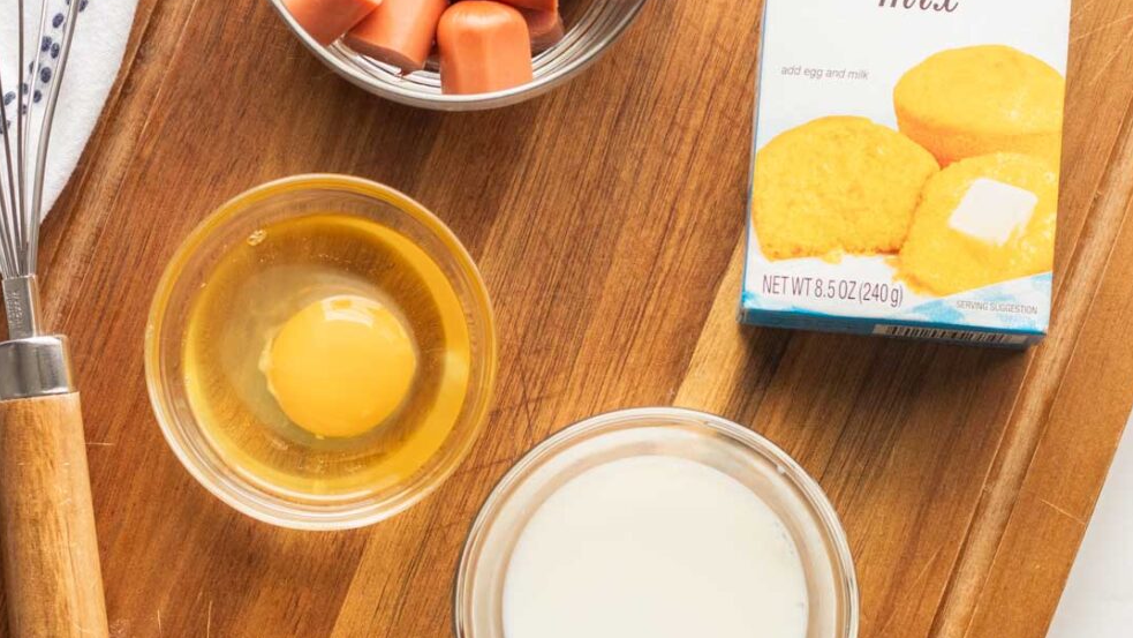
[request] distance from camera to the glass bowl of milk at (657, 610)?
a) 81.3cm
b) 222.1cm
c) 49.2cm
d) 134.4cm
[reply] c
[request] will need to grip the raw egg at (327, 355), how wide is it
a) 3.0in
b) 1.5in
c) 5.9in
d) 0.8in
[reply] a
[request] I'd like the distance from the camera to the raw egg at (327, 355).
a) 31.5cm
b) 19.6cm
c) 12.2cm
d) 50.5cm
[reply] d
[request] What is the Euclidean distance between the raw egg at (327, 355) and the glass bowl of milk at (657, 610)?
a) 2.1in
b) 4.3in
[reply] b
